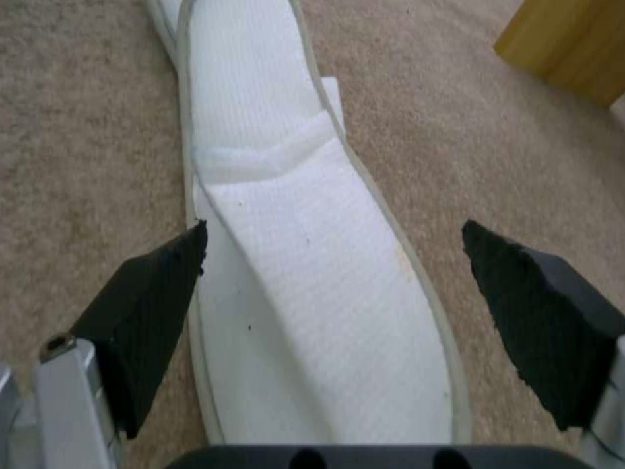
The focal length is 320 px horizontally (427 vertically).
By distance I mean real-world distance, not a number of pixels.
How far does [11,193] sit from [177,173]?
79mm

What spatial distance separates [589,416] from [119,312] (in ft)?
0.366

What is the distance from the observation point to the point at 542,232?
359 millimetres

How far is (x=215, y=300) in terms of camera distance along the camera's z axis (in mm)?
176

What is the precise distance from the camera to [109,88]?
0.208 meters

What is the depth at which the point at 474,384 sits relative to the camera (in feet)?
0.725

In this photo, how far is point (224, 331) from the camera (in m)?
0.171

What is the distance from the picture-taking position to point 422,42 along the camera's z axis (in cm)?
47.3

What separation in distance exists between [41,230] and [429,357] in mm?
222

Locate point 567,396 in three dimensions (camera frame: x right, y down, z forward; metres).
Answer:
(0.062, 0.030, 0.077)

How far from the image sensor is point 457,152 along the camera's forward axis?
1.192 feet

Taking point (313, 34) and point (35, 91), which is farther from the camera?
point (313, 34)

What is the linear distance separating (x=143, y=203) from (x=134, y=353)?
0.406 feet

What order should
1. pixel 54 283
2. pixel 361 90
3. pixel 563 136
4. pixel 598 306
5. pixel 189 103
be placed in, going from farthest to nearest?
1. pixel 563 136
2. pixel 361 90
3. pixel 189 103
4. pixel 54 283
5. pixel 598 306

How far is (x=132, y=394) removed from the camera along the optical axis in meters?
0.074

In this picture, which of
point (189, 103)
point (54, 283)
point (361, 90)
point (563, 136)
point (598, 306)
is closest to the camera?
point (598, 306)

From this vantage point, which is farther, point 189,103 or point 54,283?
point 189,103

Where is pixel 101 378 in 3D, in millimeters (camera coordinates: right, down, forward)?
(-46, 24, 69)

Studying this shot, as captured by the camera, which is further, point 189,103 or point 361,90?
point 361,90

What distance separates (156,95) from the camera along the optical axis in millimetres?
221

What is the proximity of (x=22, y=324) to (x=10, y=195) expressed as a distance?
5.4 centimetres

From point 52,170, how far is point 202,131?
3.25 inches

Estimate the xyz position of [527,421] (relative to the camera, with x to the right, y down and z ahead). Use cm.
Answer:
(15.3, 10.0, 22.6)
